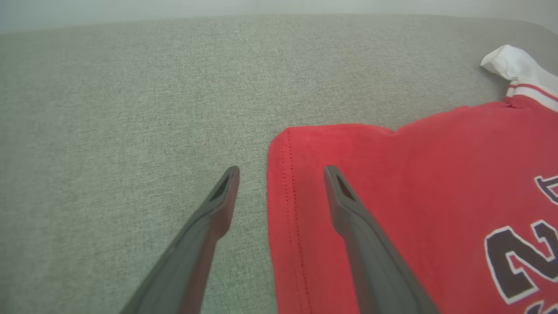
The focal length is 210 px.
z offset the point at column 132, row 124 from the point at column 355, row 209 - 0.059 meters.
range to the point at column 328, row 281 - 0.112 meters.
which nearer the point at column 347, row 85 or the point at column 268, row 261 - The point at column 268, row 261.
lens-to-point at column 231, row 113 distance - 0.151 meters.
the point at column 365, row 123 distance to camera - 0.163 meters.
real distance the point at column 231, row 113 to the point at column 347, row 85 - 0.101 meters.
